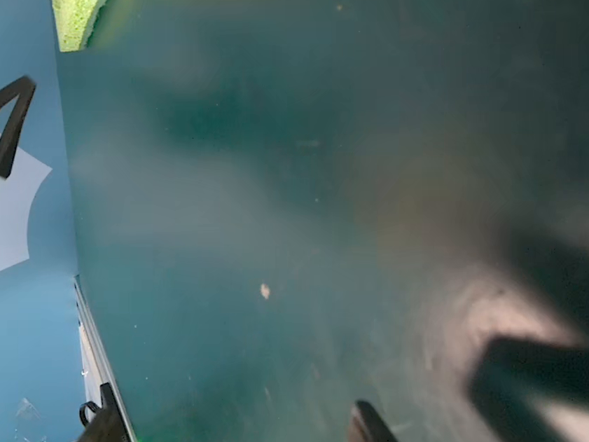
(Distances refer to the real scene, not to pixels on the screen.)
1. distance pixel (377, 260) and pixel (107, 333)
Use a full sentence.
The direct distance between pixel (377, 260) and pixel (107, 333) works out to 42.9 centimetres.
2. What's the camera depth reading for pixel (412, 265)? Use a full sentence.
The camera sees pixel (412, 265) at a depth of 11.0 centimetres.
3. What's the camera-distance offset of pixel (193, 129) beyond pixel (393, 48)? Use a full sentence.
How much farther pixel (193, 129) is than pixel (393, 48) from the camera: 9.7 centimetres.
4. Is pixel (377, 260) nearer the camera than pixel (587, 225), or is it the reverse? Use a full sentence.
Comparing pixel (377, 260) and pixel (587, 225), the smaller distance from the camera belongs to pixel (587, 225).
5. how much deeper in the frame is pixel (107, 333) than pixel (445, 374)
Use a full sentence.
The camera's distance to pixel (107, 333) is greater than its distance to pixel (445, 374) by 36.9 centimetres.
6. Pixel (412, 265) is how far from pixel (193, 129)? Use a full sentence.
The 3D distance between pixel (193, 129) and pixel (412, 265) comes to 12.1 centimetres.
